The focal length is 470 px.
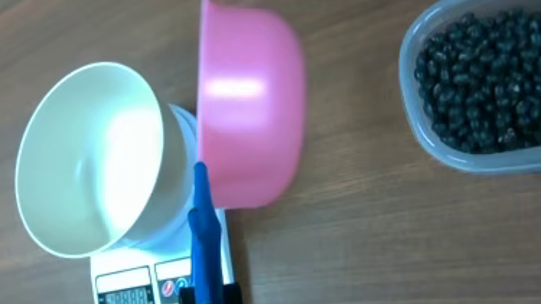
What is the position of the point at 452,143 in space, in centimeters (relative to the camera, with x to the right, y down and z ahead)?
(10.8, -0.5, 29.6)

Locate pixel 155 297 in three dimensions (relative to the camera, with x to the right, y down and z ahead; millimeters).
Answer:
(-105, 133, 411)

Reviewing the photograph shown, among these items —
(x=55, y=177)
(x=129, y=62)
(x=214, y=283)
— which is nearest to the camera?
(x=214, y=283)

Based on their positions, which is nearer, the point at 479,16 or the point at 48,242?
the point at 479,16

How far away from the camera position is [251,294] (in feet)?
1.30

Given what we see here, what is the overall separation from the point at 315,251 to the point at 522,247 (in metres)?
0.14

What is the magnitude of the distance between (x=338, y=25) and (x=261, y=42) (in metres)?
0.30

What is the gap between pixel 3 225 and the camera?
0.55 metres

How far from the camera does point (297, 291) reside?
14.99 inches

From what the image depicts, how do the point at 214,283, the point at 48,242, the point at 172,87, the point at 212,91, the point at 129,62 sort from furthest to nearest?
the point at 129,62
the point at 172,87
the point at 48,242
the point at 212,91
the point at 214,283

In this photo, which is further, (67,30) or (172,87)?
(67,30)

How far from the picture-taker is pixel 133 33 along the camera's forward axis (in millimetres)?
528

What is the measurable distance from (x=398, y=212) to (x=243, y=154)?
259 millimetres

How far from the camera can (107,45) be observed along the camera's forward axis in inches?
21.31

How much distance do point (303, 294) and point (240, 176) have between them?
0.27 meters

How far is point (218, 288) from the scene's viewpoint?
0.08 metres

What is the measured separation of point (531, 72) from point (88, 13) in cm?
48.3

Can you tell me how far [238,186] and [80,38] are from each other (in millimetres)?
508

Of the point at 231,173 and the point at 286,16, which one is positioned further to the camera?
the point at 286,16

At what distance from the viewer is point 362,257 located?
0.37 meters

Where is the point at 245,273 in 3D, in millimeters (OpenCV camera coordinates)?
(-22, 105, 402)

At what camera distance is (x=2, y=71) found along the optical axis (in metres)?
0.62

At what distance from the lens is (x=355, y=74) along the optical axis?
1.338 ft
